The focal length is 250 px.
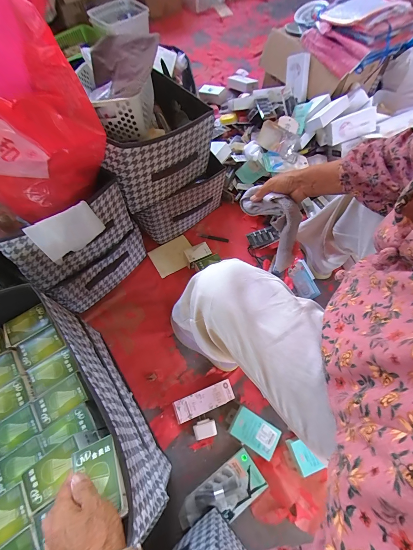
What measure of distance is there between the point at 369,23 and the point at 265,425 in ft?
4.293

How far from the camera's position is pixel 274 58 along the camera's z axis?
1098 mm

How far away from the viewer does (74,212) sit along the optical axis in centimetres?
49.1

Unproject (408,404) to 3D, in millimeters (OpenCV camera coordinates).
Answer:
(109, 69, 134)

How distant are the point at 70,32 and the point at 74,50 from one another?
9.2 cm

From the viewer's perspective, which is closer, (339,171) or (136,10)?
(339,171)

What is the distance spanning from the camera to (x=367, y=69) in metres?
0.943

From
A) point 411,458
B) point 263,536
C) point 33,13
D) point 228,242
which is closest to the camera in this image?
point 411,458

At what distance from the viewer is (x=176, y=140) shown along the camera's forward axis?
0.576 m

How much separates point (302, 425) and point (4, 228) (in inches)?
28.50

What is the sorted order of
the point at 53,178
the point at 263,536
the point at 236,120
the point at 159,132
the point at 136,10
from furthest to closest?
the point at 136,10 > the point at 236,120 > the point at 159,132 > the point at 263,536 > the point at 53,178

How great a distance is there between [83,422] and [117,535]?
0.208m

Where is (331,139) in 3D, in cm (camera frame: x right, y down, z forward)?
(44.0, -47.6, 87.8)

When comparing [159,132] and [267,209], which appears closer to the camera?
[267,209]

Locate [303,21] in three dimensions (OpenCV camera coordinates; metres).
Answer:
(0.396, -1.037, 1.021)

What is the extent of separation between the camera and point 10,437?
39.8 cm

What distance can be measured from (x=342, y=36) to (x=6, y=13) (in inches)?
40.38

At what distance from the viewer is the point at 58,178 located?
48.9cm

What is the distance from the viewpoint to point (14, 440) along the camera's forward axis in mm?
397

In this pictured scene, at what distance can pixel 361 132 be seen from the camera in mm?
867

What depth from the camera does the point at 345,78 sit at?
0.902 m

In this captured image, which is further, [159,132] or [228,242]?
[228,242]

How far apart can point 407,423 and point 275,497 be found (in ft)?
2.039
